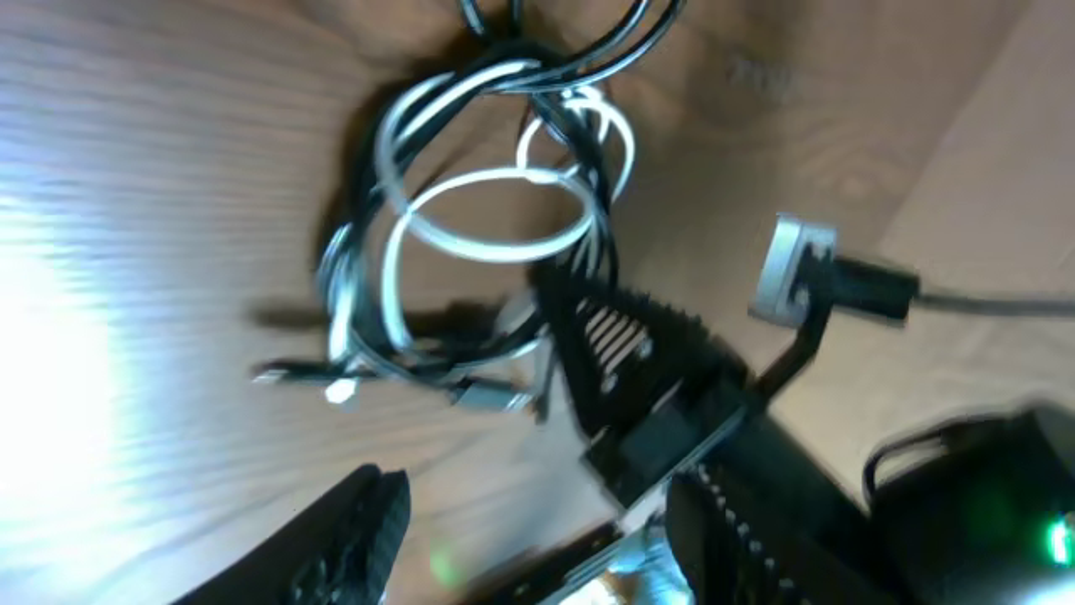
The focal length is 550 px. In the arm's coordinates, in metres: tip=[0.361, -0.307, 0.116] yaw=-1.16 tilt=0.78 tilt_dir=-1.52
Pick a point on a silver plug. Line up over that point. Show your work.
Silver plug: at (790, 269)
Where the gripper would land: (266, 220)
Offset right in the image ≈ 0.146 m
Offset up in the image ≈ -0.035 m
Image right, in the arm's axes = (cos(yaw), sin(yaw)) = (cos(-1.16), sin(-1.16)) = (0.399, -0.917)
Image up, in the arm's axes = (-sin(yaw), cos(yaw)) = (0.917, 0.399)
Move = offset right * image right + offset up * image up = 0.146 * (0.399, -0.917) + (-0.035) * (0.917, 0.399) = (0.026, -0.148) m
Goal = tip + move = (0.361, -0.307) + (0.026, -0.148) = (0.387, -0.455) m
Length of the move = sqrt(0.026^2 + (-0.148)^2) = 0.150 m
Lined up before the move (within 0.02 m)? 0.150 >= 0.02, so no
